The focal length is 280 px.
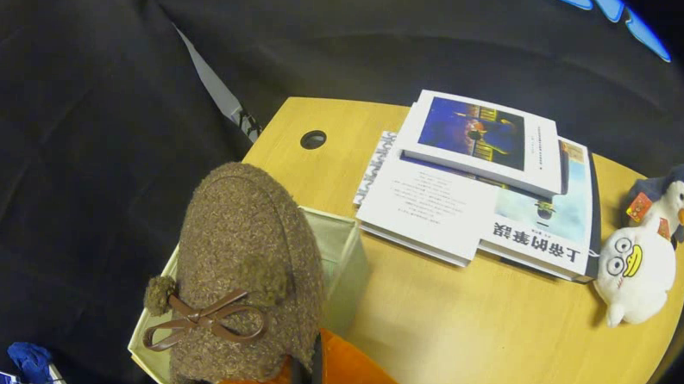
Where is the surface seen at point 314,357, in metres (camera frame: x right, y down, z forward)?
(-0.010, 0.078, 0.097)

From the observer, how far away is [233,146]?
101.7 cm

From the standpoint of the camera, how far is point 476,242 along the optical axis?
32.3 centimetres

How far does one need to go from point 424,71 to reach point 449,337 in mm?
575

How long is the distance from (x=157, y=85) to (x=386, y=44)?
639mm

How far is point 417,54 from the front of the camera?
0.523 m

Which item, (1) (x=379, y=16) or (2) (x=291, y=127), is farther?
(2) (x=291, y=127)

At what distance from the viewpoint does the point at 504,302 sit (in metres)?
0.330

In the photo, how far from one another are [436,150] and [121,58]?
818 millimetres

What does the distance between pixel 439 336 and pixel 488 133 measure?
1.116 feet

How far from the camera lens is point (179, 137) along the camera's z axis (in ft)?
2.566

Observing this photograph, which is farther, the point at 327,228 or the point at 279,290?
the point at 327,228

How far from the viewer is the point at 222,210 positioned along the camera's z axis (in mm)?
126

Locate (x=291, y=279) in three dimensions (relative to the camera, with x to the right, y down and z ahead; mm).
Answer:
(-21, 42, 113)

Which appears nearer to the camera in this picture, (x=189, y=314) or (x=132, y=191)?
(x=189, y=314)

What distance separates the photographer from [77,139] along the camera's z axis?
48.2 centimetres

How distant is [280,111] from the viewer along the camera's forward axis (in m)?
0.714

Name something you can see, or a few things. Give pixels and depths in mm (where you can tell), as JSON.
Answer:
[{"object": "white plush penguin toy", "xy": [642, 258]}, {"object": "brown woolly loafer-style shoe", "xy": [243, 272], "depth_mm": 109}, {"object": "light wooden counter", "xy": [491, 341], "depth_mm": 301}, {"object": "translucent pale plastic storage box", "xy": [354, 253], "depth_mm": 265}]
